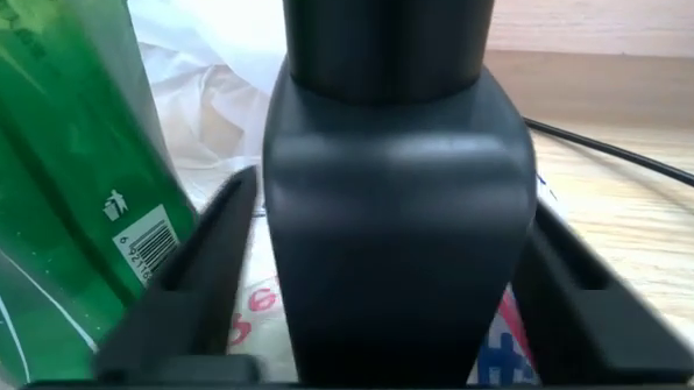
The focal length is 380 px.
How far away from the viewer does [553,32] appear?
0.319m

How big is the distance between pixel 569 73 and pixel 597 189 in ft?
0.532

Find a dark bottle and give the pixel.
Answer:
[391, 250]

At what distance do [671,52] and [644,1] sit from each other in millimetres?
55

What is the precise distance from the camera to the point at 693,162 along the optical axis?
23.0 cm

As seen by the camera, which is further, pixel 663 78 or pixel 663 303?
pixel 663 78

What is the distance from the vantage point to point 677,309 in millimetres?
152

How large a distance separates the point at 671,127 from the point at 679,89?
0.073m

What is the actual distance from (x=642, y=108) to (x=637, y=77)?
2.37 inches

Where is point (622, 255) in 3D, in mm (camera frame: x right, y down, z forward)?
(125, 27, 173)

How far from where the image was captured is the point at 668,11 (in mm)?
299

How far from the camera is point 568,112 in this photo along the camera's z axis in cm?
27.5

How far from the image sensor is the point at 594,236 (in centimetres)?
18.1

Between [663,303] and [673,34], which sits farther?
[673,34]

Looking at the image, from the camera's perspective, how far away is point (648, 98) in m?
0.292

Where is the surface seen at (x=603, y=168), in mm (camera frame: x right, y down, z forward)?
(151, -16, 224)

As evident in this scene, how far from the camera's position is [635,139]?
250mm
